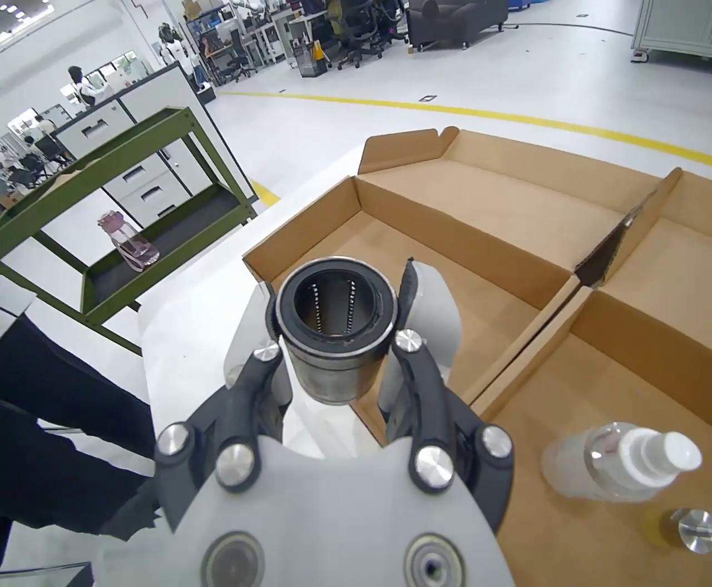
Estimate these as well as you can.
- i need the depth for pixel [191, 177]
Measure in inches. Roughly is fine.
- 70 inches.
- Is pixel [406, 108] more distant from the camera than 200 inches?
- No.
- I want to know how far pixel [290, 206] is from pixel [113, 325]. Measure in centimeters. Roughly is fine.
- 178 centimeters.
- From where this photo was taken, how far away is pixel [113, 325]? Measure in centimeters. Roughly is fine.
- 164 centimeters.
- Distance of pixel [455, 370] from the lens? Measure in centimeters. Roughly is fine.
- 26 centimeters.
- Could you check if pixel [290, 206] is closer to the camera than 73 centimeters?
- Yes.
